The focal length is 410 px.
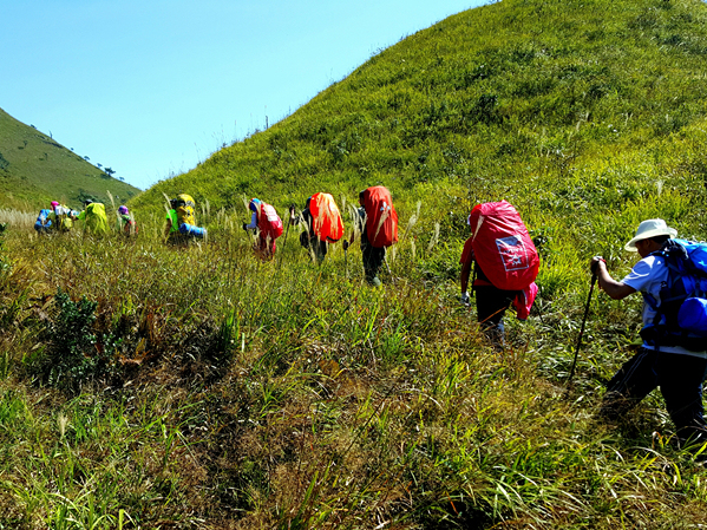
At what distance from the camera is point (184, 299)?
11.7ft

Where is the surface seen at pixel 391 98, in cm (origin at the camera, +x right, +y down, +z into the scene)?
(154, -721, 1800)

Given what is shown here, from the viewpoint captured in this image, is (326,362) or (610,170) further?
(610,170)

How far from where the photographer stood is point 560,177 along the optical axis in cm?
946

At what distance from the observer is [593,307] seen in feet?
16.9

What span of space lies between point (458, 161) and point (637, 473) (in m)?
11.4

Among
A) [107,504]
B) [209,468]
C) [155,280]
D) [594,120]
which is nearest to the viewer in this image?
[107,504]

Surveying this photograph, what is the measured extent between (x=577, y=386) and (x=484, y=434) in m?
1.91

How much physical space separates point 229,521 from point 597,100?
52.4 ft

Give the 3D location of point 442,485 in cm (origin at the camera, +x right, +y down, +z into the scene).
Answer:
(48, 122, 234)

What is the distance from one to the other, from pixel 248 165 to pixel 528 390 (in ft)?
49.2

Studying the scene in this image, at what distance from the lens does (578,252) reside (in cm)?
650

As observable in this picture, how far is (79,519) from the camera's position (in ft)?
5.99

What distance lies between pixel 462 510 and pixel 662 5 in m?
26.2

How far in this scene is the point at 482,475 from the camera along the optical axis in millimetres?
2311

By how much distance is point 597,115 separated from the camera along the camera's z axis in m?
13.3

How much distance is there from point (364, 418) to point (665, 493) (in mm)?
1763

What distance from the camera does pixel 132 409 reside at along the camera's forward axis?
2.80 m

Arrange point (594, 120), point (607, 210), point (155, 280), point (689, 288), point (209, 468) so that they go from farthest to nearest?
point (594, 120) → point (607, 210) → point (155, 280) → point (689, 288) → point (209, 468)

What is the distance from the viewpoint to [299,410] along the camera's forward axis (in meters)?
2.83

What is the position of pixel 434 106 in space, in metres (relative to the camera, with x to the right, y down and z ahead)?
(3.09, -6.17, 16.41)

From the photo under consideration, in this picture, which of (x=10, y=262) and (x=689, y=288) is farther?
(x=10, y=262)
